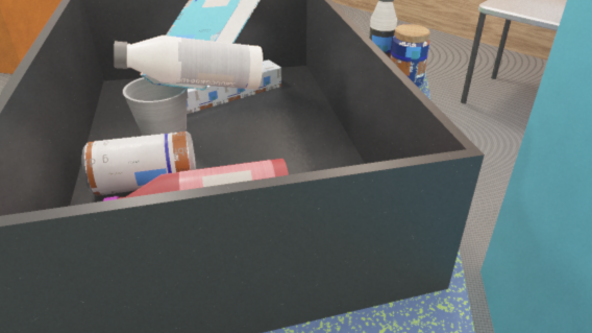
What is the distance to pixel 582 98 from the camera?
724 millimetres

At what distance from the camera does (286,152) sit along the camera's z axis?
66.9 cm

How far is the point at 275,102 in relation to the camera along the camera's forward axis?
797 millimetres

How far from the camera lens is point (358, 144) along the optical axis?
664mm

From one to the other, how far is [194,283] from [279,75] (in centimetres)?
53.0

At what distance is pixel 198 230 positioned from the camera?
344 millimetres

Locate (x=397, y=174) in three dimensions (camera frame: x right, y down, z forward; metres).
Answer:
(0.082, 0.007, 0.356)

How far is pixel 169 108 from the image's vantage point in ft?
2.126

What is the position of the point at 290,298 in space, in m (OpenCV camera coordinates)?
(-0.004, 0.118, 0.412)

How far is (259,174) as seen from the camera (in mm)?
521

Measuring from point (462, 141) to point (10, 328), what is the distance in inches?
14.88

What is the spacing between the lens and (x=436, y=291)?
0.461 metres

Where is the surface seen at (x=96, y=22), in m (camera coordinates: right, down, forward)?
(-0.335, -0.245, 0.805)

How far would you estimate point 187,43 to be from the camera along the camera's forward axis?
54.4cm
